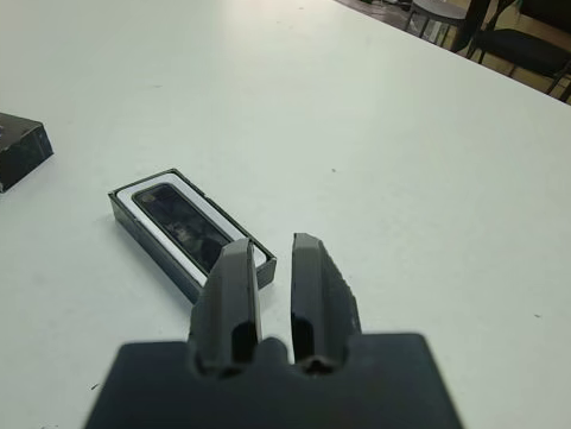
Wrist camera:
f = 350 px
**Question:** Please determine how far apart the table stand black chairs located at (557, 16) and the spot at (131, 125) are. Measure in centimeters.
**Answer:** approximately 255.3 cm

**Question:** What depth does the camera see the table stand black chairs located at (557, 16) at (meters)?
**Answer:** approximately 2.037 m

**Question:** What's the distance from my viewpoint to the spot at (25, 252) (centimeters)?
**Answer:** approximately 20.7 cm

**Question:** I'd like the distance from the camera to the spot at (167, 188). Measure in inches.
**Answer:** approximately 9.2 in

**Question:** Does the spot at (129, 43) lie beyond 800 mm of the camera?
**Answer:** no

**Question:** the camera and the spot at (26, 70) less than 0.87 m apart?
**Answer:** yes

